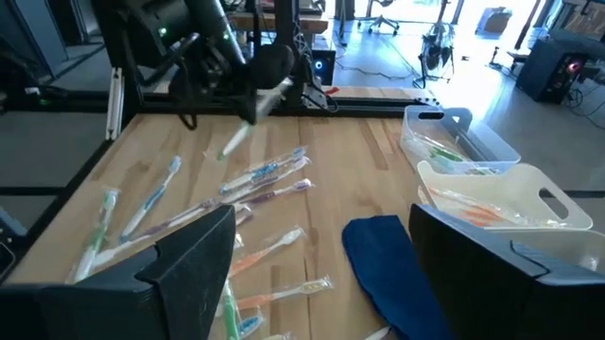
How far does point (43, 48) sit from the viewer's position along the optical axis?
2.67 metres

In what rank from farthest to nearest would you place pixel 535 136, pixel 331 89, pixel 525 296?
pixel 535 136 → pixel 331 89 → pixel 525 296

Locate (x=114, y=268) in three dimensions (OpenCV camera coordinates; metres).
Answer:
(-0.038, 0.021, 0.063)

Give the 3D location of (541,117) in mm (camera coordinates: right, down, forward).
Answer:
(2115, -435, 2679)

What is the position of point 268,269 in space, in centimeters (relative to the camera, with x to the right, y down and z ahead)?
(-4.2, 13.3, 39.8)

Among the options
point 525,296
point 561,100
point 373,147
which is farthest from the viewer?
point 561,100

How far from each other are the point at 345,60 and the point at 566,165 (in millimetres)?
2338

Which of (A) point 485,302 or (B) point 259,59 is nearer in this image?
(A) point 485,302

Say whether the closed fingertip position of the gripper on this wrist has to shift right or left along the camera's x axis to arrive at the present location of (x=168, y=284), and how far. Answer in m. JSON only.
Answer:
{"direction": "left", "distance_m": 0.037}

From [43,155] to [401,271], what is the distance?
2.36 m

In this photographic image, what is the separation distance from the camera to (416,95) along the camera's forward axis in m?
0.83

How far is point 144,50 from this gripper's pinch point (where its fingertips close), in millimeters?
309

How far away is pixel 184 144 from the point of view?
2.018 ft

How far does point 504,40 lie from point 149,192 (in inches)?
179.29

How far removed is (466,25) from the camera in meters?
3.96

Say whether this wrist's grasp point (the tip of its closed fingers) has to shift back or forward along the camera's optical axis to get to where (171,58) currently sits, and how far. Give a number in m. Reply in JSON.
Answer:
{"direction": "forward", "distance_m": 0.223}

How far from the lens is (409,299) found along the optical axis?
36.8 centimetres

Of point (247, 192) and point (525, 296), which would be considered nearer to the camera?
point (525, 296)

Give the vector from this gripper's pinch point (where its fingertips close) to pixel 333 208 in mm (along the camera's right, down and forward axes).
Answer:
(41, 48, 385)

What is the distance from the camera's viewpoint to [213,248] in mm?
84

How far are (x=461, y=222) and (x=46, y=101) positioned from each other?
0.90 m

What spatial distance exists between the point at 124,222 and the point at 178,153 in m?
0.18

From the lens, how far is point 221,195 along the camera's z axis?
0.50m

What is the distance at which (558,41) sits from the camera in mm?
2806

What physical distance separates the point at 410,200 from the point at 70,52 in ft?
13.27

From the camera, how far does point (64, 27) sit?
326.1 centimetres

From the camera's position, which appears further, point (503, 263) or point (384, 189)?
point (384, 189)
